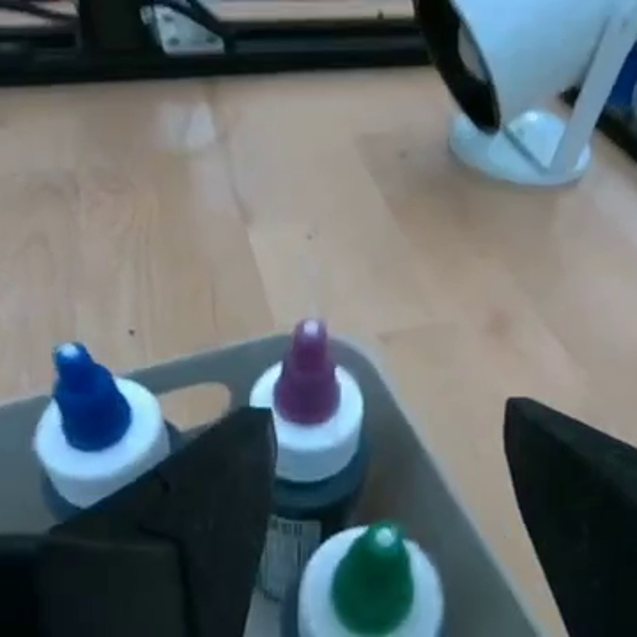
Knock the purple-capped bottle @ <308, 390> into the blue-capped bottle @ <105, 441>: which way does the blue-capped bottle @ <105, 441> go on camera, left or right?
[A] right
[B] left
[B]

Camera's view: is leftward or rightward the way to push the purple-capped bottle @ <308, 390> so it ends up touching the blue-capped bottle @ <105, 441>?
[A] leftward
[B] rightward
[A]

